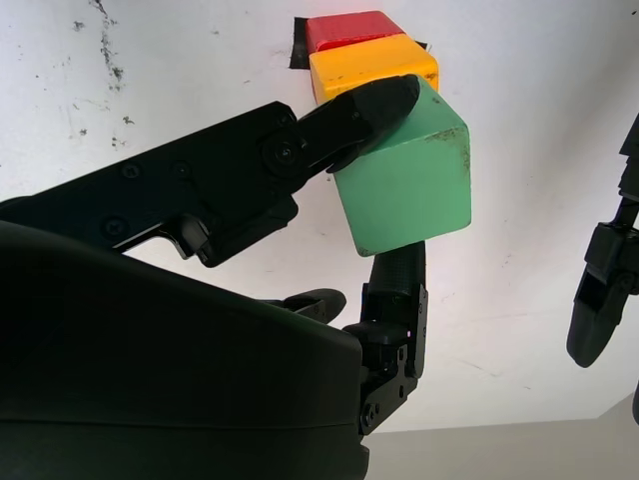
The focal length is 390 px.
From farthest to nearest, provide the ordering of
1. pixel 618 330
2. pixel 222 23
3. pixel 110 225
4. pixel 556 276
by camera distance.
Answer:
pixel 618 330
pixel 556 276
pixel 222 23
pixel 110 225

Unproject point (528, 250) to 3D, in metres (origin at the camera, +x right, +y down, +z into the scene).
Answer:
(0.211, 0.010, 0.410)

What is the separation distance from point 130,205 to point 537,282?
1.562ft

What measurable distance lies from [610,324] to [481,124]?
16.2 centimetres

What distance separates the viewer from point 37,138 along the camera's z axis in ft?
0.819

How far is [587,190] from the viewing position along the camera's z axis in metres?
0.363

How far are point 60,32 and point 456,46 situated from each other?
0.234 metres

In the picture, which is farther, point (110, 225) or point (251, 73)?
point (251, 73)

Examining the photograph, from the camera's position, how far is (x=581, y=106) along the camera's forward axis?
29.9 centimetres

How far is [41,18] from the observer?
0.681 feet

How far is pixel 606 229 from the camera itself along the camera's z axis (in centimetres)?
23.7

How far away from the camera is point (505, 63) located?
0.872 ft

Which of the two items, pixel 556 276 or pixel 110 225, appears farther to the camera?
pixel 556 276

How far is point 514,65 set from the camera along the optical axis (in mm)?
267

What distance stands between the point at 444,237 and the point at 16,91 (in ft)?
1.117

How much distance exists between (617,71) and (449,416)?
1.978 feet

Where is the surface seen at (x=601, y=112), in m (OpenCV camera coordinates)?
(0.215, -0.101, 0.306)

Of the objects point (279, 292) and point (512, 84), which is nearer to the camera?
point (512, 84)

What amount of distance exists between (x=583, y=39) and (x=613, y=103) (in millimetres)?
70

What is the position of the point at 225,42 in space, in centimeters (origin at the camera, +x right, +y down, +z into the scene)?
(-6.0, -11.6, 22.9)

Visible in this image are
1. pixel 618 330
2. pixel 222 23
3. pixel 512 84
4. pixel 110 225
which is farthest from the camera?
pixel 618 330

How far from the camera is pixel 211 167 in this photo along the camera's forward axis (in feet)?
0.269

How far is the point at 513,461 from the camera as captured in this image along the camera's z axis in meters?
0.784
